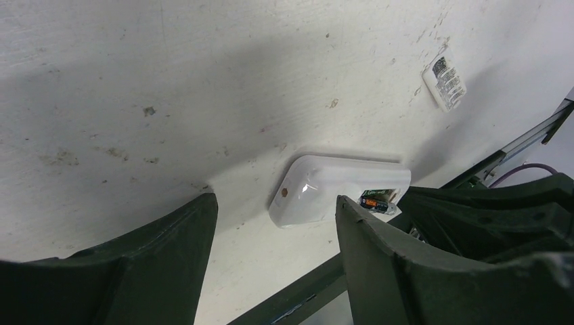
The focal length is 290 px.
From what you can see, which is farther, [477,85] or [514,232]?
[477,85]

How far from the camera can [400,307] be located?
0.211 feet

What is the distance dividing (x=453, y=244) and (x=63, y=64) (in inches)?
10.85

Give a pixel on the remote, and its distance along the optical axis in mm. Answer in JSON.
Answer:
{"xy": [325, 186], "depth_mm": 175}

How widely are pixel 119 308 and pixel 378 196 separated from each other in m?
0.19

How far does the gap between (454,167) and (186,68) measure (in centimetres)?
34.9

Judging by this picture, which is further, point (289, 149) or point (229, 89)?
point (289, 149)

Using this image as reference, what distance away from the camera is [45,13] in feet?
0.25

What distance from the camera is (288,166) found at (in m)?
0.17

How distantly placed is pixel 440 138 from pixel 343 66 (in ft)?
0.57

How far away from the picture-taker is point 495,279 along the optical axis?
0.130 ft

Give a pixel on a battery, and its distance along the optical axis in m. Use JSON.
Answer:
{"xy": [376, 202], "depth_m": 0.219}

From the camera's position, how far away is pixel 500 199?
0.22 m

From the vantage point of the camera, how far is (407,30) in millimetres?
157

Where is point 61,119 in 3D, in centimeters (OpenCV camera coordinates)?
(-7.1, -1.5, 9.2)

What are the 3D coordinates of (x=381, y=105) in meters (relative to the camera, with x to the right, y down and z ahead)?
(0.061, -0.039, 0.187)

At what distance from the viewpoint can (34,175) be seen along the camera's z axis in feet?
0.32

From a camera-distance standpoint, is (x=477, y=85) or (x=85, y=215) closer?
(x=85, y=215)

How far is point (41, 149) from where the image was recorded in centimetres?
9.4
